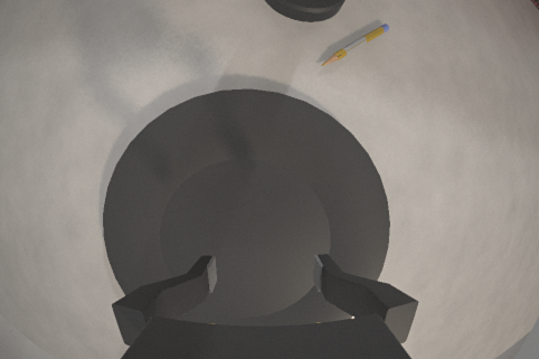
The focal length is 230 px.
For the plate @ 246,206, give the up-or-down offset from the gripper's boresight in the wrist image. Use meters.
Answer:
0.029 m up
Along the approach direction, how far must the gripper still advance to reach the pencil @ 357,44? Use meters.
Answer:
0.059 m
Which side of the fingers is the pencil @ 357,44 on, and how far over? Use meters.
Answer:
0.089 m right
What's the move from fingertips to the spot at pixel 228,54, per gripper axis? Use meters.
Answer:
0.032 m left, then 0.163 m up, then 0.061 m forward
